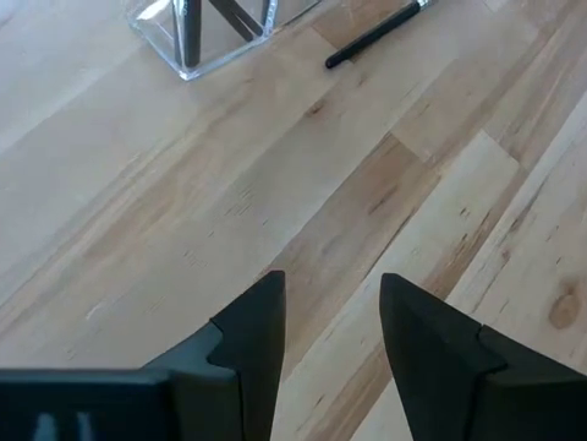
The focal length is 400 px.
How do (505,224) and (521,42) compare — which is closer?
(505,224)

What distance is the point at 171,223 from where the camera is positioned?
0.203 m

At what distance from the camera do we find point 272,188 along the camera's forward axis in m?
0.218

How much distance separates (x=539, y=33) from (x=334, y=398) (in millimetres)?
293

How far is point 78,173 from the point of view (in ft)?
0.656

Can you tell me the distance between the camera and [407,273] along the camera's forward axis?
0.725ft

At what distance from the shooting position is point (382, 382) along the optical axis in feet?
0.668

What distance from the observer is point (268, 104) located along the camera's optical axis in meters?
0.229

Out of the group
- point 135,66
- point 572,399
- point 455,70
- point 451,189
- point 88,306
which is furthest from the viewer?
point 455,70

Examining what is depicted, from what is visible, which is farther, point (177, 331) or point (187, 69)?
point (187, 69)

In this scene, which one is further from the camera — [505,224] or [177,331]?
[505,224]

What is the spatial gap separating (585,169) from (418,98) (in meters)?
0.128

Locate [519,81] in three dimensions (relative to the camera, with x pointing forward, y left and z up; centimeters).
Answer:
(27.1, -15.8, 9.7)

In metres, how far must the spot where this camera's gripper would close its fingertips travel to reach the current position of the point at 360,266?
0.110

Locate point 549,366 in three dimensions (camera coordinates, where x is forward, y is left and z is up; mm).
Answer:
(59, -40, -23)

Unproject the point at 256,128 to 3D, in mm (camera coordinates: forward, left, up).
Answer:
(224, 21, 52)

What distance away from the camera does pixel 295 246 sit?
0.697ft

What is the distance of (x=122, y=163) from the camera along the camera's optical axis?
0.205 metres

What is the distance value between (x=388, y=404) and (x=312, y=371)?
4.4 cm

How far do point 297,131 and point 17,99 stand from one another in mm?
144

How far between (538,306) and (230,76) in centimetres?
22.7

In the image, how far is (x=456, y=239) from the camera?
232 mm

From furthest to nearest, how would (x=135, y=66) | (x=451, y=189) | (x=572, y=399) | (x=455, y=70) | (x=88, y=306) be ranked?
(x=455, y=70), (x=451, y=189), (x=135, y=66), (x=88, y=306), (x=572, y=399)

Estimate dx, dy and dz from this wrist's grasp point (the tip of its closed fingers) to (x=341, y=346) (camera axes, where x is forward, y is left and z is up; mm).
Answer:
(95, -12, -45)

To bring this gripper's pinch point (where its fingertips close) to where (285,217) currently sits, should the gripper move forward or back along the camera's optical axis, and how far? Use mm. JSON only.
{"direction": "forward", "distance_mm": 106}

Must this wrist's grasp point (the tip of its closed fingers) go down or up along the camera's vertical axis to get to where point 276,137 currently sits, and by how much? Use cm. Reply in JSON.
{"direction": "up", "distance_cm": 6.7}

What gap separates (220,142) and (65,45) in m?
0.097
